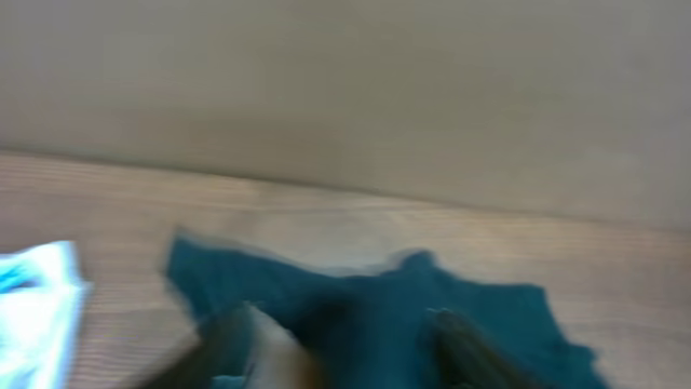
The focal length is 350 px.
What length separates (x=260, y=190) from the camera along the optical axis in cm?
44.2

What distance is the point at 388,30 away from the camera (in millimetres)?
291

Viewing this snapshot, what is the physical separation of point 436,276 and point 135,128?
38.3cm

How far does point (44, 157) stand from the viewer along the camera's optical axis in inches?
16.03

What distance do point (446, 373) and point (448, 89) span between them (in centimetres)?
29.7

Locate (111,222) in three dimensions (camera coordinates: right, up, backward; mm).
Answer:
(-256, -29, -379)

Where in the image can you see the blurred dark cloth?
(433, 313)

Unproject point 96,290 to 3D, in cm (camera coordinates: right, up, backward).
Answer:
(-24.2, -9.2, -33.6)

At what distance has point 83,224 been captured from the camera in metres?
0.37

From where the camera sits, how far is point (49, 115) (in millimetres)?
370

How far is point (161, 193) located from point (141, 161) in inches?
2.18

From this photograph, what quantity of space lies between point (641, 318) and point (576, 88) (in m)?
0.33

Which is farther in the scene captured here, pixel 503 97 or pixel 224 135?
pixel 224 135

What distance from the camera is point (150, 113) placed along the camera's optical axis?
0.37 meters

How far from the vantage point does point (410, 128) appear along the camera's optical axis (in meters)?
0.38

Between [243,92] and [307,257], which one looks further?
[307,257]

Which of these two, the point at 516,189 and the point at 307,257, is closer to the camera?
the point at 307,257

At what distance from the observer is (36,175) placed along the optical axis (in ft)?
1.29
